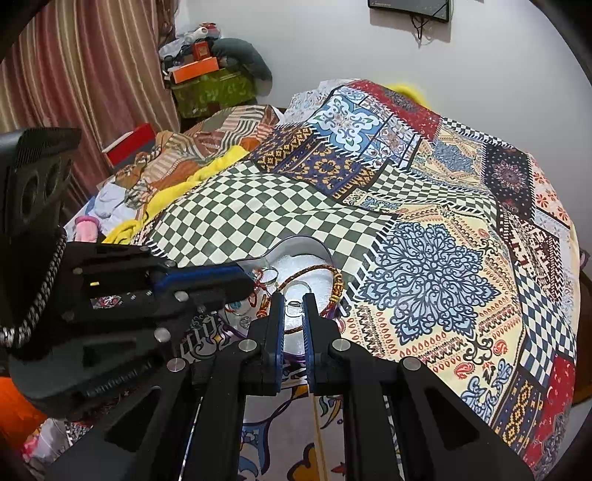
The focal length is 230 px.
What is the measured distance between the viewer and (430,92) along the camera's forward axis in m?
0.80

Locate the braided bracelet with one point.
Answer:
[315, 272]

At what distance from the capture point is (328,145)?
1.208 ft

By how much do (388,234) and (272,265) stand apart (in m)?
0.12

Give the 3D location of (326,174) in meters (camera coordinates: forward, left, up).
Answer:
(0.331, -0.058, 0.107)

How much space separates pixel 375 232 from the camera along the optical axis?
0.700 feet

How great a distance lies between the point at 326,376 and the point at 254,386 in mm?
24

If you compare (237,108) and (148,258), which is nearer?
(148,258)

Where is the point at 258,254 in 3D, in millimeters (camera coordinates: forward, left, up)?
(225, 30, -9)

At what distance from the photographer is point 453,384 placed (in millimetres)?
98

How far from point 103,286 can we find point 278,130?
1.429ft

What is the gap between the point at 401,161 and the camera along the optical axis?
1.178ft

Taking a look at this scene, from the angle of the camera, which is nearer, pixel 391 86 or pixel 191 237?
pixel 191 237

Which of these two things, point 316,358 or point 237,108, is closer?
point 316,358

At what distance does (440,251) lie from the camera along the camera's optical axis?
0.618 feet

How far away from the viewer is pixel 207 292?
117mm

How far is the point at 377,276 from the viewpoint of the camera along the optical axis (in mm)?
186

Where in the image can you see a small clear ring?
(294, 306)

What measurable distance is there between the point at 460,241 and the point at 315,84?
1384 millimetres
